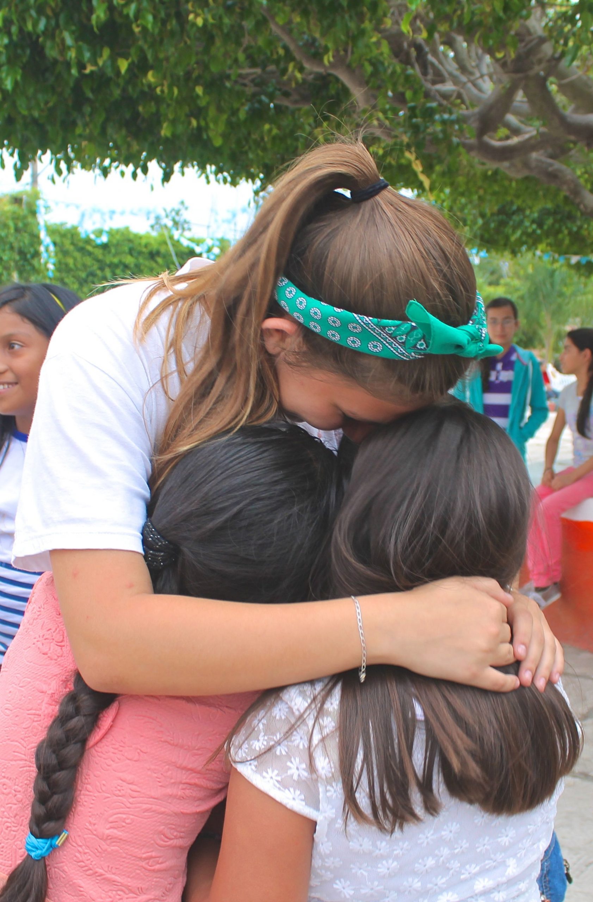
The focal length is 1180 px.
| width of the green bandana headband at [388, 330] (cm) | 5.5 |
